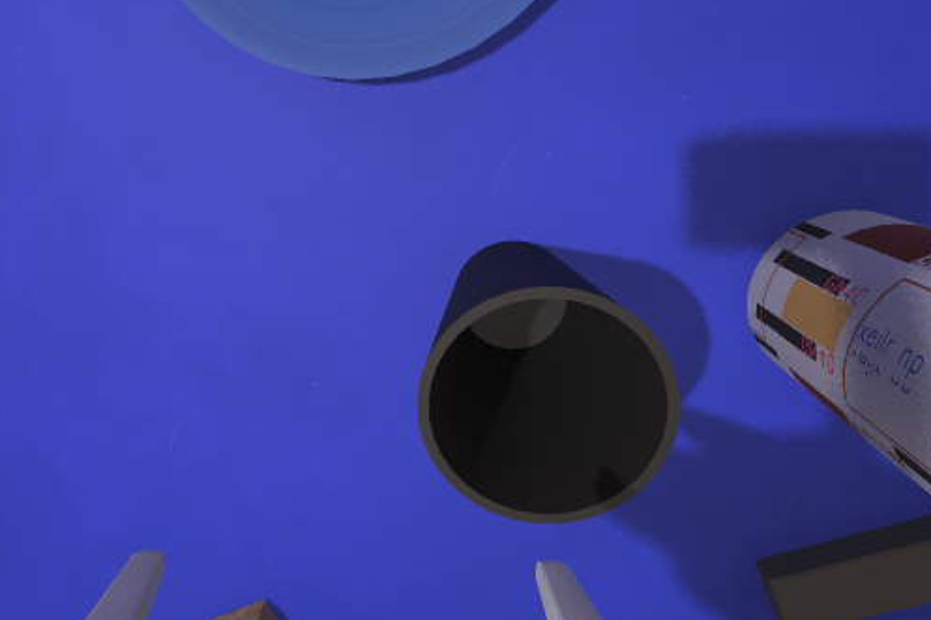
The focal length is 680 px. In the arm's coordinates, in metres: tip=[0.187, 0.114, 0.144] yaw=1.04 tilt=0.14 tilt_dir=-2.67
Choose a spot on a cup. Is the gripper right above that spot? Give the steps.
Cup: pixel (544, 390)
Spot straight below the gripper: (402, 319)
Offset right in the image ≈ 0.053 m
Offset up in the image ≈ -0.009 m
Image right, in the arm's axes = (cos(yaw), sin(yaw)) = (cos(1.04), sin(1.04)) = (0.506, 0.862)
Image up, in the arm's axes = (-sin(yaw), cos(yaw)) = (-0.862, 0.506)
Move = offset right × image right + offset up × image up = 0.053 × (0.506, 0.862) + (-0.009) × (-0.862, 0.506) = (0.035, 0.041) m
New position = tip + move = (0.187, 0.114) + (0.035, 0.041) = (0.222, 0.155) m
Length of the move = √(0.035² + 0.041²) = 0.054 m
Lined up (within 0.02 m)? 0.054 ≥ 0.02, so no
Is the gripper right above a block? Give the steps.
Block: pixel (868, 574)
Spot straight below the gripper: (402, 319)
Offset right in the image ≈ 0.185 m
Offset up in the image ≈ -0.084 m
Image right, in the arm's axes = (cos(yaw), sin(yaw)) = (cos(1.04), sin(1.04)) = (0.506, 0.862)
Image up, in the arm's axes = (-sin(yaw), cos(yaw)) = (-0.862, 0.506)
Move = offset right × image right + offset up × image up = 0.185 × (0.506, 0.862) + (-0.084) × (-0.862, 0.506) = (0.166, 0.117) m
New position = tip + move = (0.187, 0.114) + (0.166, 0.117) = (0.353, 0.231) m
Length of the move = √(0.166² + 0.117²) = 0.203 m
Lined up (within 0.02 m)? 0.203 ≥ 0.02, so no
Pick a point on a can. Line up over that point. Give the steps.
Can: pixel (875, 336)
Spot straight below the gripper: (402, 319)
Offset right in the image ≈ 0.130 m
Offset up in the image ≈ 0.033 m, ignoring height (the point only appears below the landing spot because of the viewpoint)
Image right, in the arm's axes = (cos(yaw), sin(yaw)) = (cos(1.04), sin(1.04)) = (0.506, 0.862)
Image up, in the arm's axes = (-sin(yaw), cos(yaw)) = (-0.862, 0.506)
Move = offset right × image right + offset up × image up = 0.130 × (0.506, 0.862) + 0.033 × (-0.862, 0.506) = (0.037, 0.129) m
New position = tip + move = (0.187, 0.114) + (0.037, 0.129) = (0.224, 0.243) m
Length of the move = √(0.037² + 0.129²) = 0.134 m
Lined up before the move (within 0.02 m)? 0.134 ≥ 0.02, so no
